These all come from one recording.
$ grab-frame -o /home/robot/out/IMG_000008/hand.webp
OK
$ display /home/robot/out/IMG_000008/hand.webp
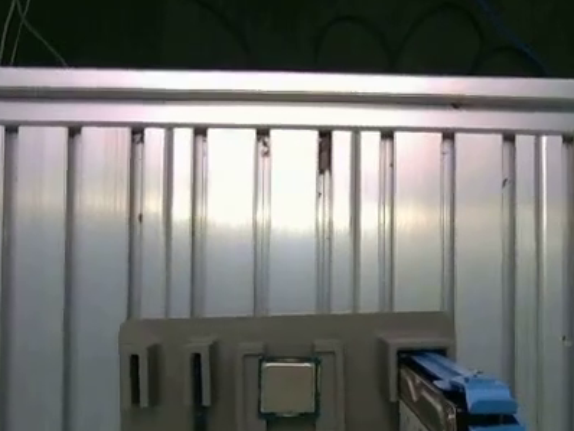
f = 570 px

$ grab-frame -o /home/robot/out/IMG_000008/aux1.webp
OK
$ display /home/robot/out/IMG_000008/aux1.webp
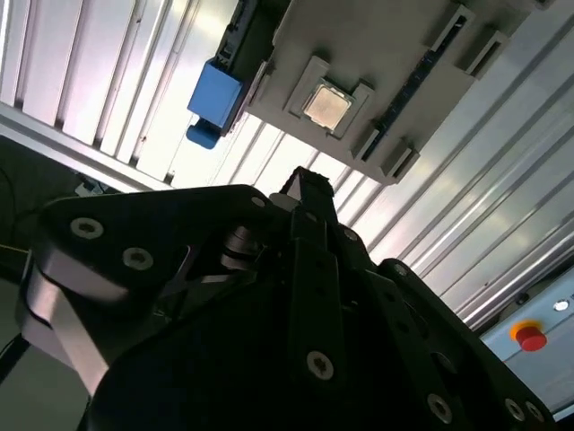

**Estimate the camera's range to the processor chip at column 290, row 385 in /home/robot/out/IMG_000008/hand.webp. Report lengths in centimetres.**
34.1

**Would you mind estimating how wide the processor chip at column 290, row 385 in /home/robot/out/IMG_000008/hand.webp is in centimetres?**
3.4

